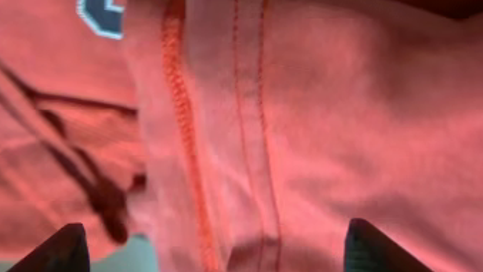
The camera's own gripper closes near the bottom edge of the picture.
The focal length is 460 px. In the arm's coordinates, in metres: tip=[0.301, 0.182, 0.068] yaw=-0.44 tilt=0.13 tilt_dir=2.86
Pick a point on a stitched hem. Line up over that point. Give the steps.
Stitched hem: at (205, 123)
Where the gripper would land: (230, 160)
Offset right in the picture ≈ -0.006 m
Offset up in the picture ≈ 0.011 m
Picture right, in the arm's axes = (cos(yaw), sin(yaw)) = (cos(-0.44), sin(-0.44)) = (0.905, -0.426)
Picture up, in the arm's axes = (-sin(yaw), cos(yaw)) = (0.426, 0.905)
Move = offset right × picture right + offset up × picture up = -0.006 × (0.905, -0.426) + 0.011 × (0.426, 0.905) = (-0.001, 0.013) m
New position = tip + move = (0.301, 0.182) + (-0.001, 0.013) = (0.300, 0.195) m
Distance to move = √((-0.001)² + 0.013²) = 0.013 m
Lined up before the move (within 0.02 m)? 0.013 < 0.02, so yes
